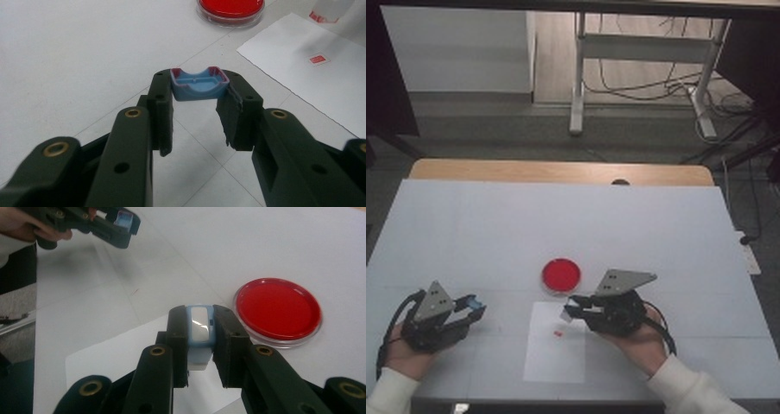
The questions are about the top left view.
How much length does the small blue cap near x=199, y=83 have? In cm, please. 2.5
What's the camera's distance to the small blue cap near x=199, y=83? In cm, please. 8.2
